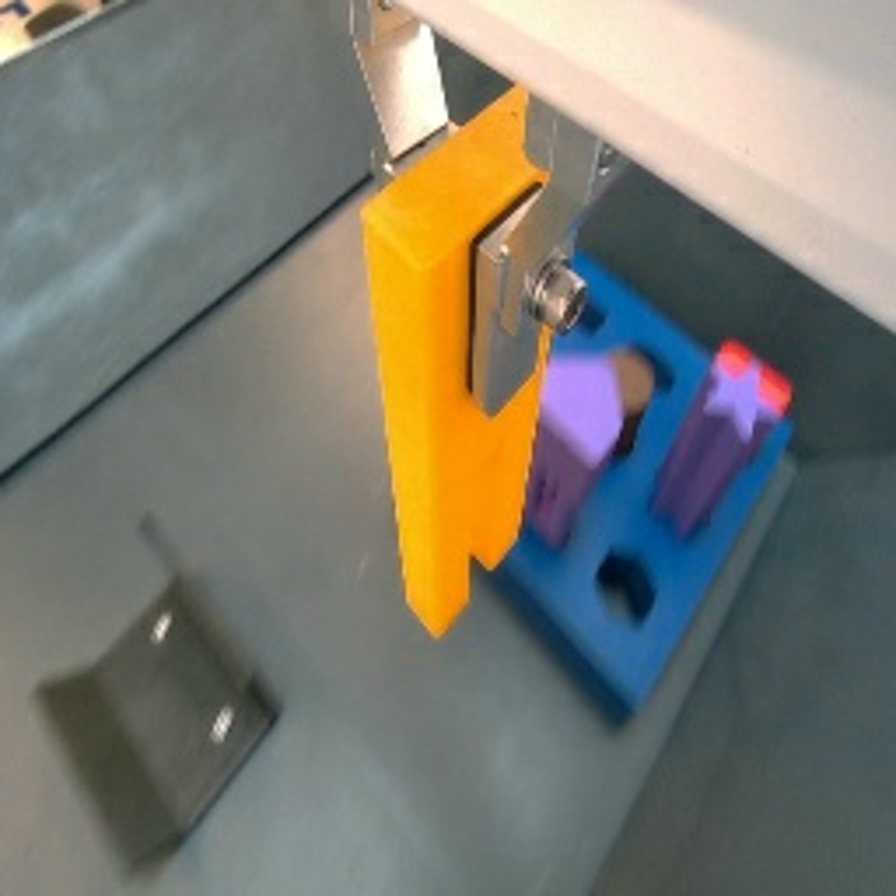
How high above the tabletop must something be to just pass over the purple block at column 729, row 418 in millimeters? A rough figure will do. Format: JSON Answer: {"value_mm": 150}
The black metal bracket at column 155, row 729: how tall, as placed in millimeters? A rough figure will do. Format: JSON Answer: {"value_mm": 63}
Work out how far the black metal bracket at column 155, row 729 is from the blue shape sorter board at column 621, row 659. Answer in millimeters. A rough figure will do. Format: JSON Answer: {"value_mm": 321}
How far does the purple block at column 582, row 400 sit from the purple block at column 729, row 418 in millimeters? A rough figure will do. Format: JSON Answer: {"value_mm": 87}
